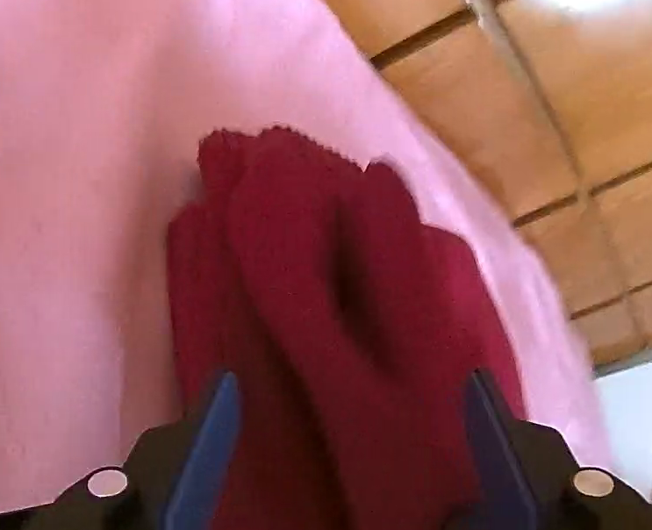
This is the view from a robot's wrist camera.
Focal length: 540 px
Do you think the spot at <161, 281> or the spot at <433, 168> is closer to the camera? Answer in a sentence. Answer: For the spot at <161, 281> versus the spot at <433, 168>, closer to the camera is the spot at <161, 281>.
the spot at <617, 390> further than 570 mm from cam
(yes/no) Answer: Yes
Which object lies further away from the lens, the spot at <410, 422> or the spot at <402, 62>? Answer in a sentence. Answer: Given the spot at <410, 422> and the spot at <402, 62>, the farther one from the lens is the spot at <402, 62>.
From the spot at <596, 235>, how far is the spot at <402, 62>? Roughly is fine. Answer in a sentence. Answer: In the real scene, the spot at <596, 235> and the spot at <402, 62> are separated by 509 mm, point to point.
